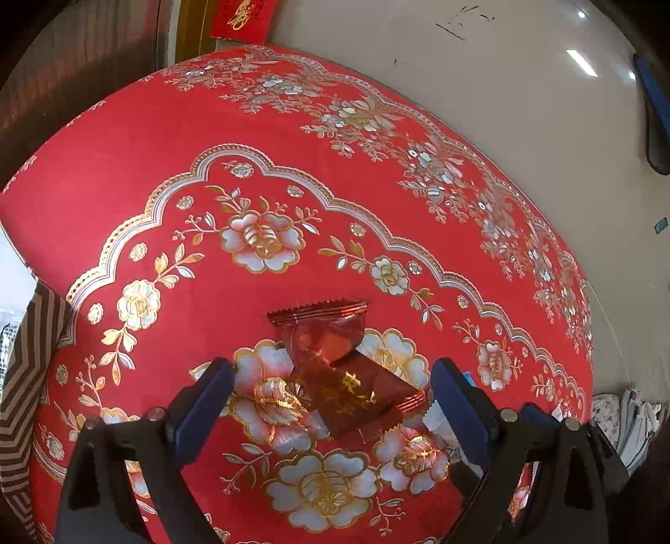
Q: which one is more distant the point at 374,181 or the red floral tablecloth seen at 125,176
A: The point at 374,181.
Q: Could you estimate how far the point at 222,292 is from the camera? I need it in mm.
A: Roughly 128 mm.
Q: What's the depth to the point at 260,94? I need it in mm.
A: Roughly 211 mm.
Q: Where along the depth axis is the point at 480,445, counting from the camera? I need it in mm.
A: Roughly 60 mm.
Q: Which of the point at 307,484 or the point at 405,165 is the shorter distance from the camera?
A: The point at 307,484.
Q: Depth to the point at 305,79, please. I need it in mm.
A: Roughly 254 mm.
